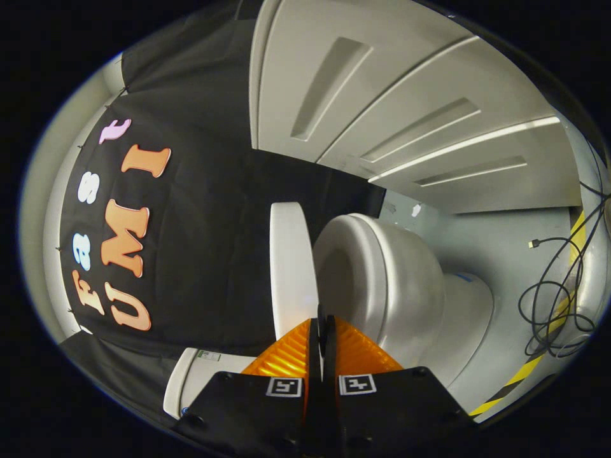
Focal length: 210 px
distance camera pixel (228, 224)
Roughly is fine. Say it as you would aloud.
Ninety-two centimetres
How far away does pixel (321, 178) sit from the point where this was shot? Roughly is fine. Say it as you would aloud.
Ninety-seven centimetres
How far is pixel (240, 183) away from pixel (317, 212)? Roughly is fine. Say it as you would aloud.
Thirty-nine centimetres
